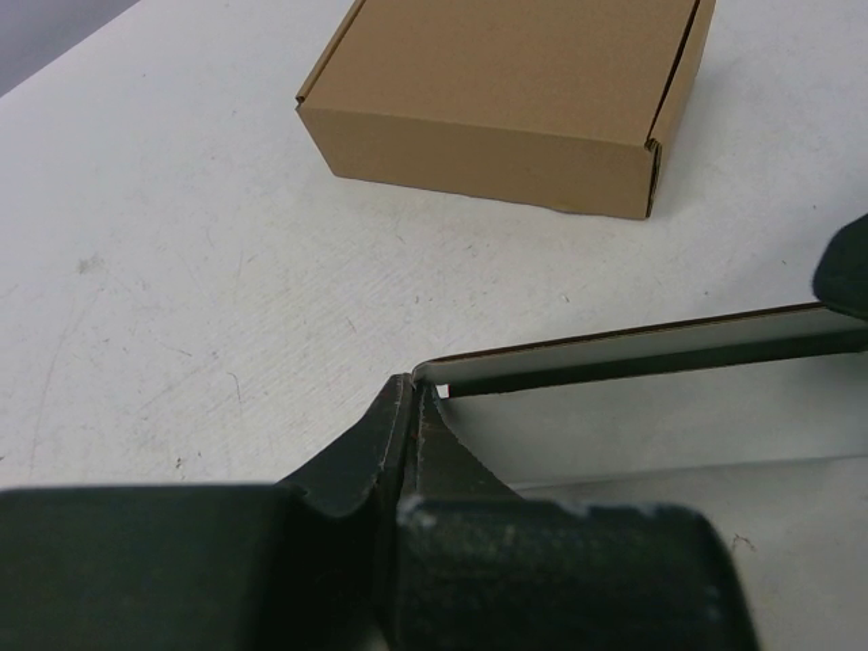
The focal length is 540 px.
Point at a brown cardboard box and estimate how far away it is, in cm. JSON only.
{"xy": [544, 102], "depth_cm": 22.7}
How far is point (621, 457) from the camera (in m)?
0.14
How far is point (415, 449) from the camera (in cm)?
9.4
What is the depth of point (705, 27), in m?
0.22
